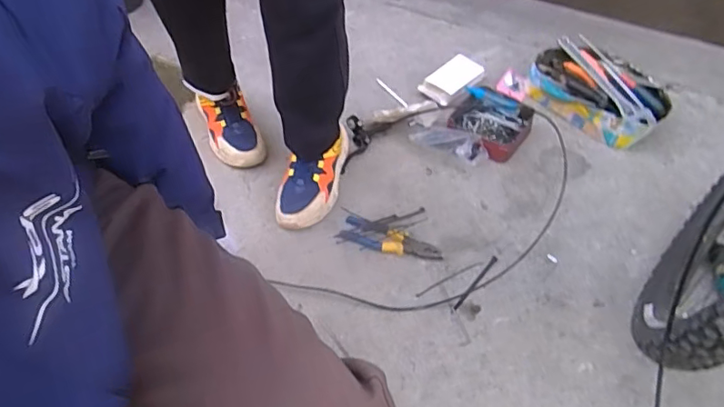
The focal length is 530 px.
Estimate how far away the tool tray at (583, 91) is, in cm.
124.9
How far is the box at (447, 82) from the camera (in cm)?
127.2
